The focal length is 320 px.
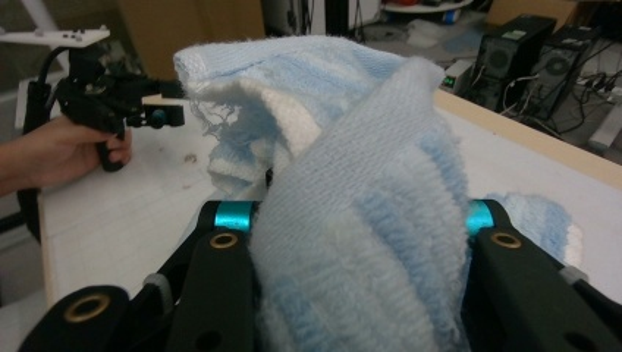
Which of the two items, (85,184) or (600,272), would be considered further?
(85,184)

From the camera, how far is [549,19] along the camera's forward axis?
1.474 metres

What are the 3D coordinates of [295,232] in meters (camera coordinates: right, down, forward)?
(-0.003, 0.012, 0.066)

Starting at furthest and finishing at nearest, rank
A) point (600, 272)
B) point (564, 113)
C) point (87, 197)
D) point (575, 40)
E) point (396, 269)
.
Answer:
point (564, 113), point (575, 40), point (87, 197), point (600, 272), point (396, 269)

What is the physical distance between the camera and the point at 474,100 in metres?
1.598

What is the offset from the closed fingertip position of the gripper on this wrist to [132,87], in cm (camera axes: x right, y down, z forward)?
(-20.4, -10.4, 23.6)

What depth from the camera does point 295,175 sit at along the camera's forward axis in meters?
0.070

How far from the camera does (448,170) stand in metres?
0.074

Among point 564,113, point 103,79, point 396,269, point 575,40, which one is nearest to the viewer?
point 396,269

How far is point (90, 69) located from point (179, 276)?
13.67 inches

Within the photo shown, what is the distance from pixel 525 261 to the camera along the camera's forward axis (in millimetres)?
64

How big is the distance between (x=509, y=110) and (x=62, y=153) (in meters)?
1.737

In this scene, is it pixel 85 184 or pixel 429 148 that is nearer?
pixel 429 148

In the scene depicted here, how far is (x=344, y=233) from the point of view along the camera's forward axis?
0.063 m

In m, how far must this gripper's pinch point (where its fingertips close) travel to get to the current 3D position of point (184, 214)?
0.277

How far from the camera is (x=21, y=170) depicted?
1.091ft

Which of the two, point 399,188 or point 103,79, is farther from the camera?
point 103,79

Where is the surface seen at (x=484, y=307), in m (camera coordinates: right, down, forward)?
(0.036, 0.027, 0.066)

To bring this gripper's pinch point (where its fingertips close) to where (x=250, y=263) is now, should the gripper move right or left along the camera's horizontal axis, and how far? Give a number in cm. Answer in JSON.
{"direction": "left", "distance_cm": 2.1}

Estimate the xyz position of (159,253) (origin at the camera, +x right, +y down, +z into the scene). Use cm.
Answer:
(-14.8, 7.6, 31.0)

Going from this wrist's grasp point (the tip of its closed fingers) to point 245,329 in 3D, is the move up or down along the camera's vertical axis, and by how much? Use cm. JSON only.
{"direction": "down", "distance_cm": 1.7}

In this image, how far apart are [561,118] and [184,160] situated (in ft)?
5.739

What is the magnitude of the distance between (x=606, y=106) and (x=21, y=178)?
7.017 feet

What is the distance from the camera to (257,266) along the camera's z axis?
6.8 cm

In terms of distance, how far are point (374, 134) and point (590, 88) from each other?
6.917 feet

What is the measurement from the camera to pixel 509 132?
0.428 m

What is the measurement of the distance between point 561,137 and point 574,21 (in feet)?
3.265
